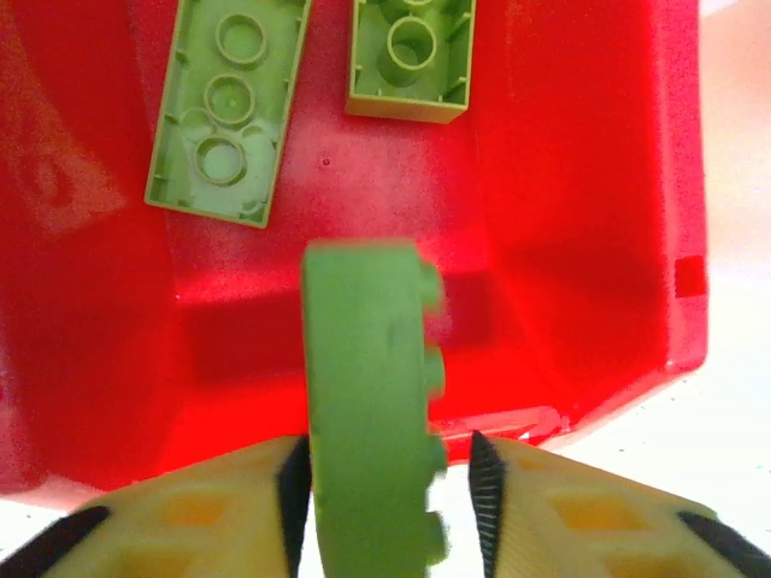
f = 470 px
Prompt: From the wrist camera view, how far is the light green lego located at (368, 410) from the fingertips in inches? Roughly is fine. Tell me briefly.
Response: Around 1 in, I'd say.

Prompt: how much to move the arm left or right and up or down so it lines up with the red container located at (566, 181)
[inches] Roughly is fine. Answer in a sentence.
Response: Correction is 2 in to the right and 2 in up.

